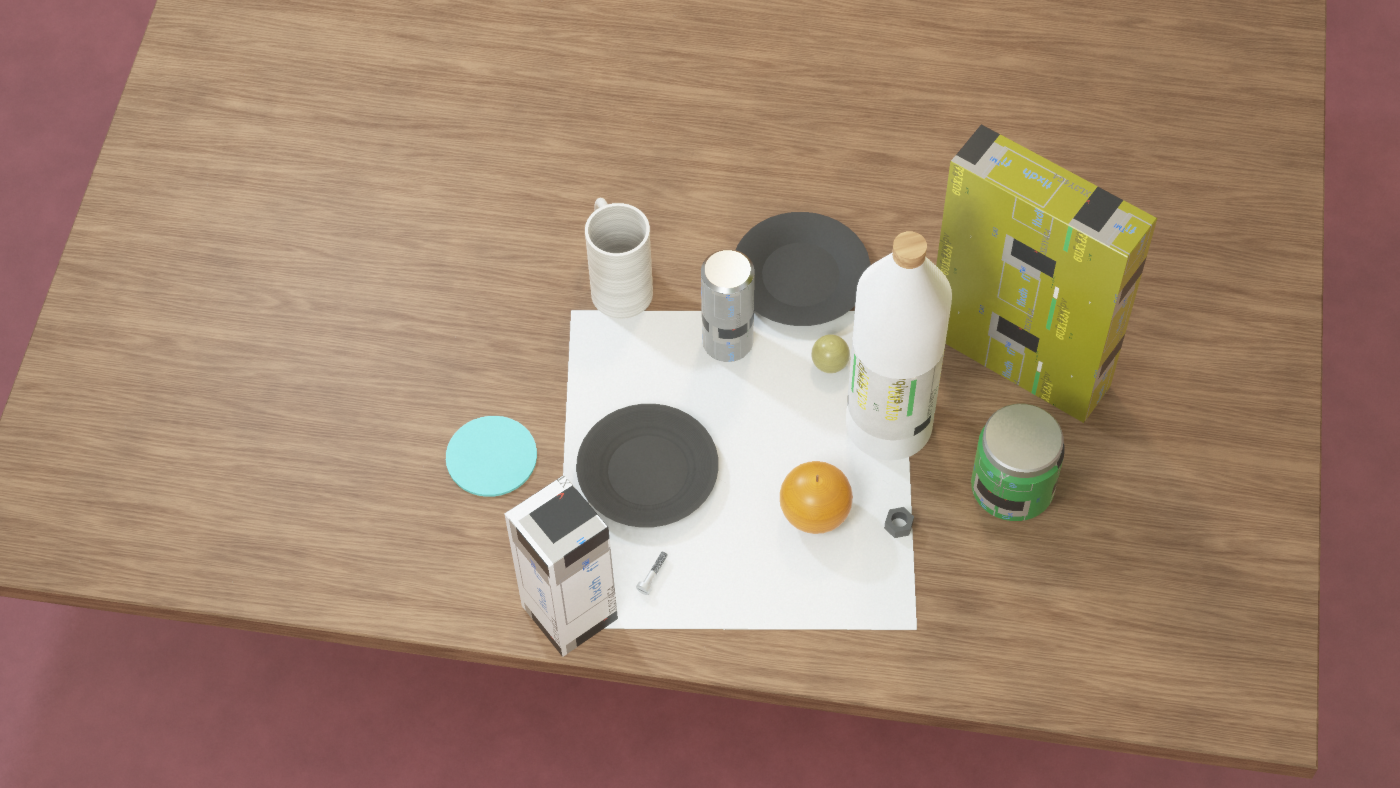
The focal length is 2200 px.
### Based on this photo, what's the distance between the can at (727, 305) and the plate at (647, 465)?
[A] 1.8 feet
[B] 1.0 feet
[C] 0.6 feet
C

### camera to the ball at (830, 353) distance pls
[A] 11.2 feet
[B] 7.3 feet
B

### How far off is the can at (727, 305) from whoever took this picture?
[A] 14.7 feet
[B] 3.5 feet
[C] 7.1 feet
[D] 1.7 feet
C

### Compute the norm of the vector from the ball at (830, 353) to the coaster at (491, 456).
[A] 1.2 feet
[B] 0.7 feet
A

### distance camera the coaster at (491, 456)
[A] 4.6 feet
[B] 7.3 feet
B

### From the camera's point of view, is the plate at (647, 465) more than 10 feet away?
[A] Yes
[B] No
B

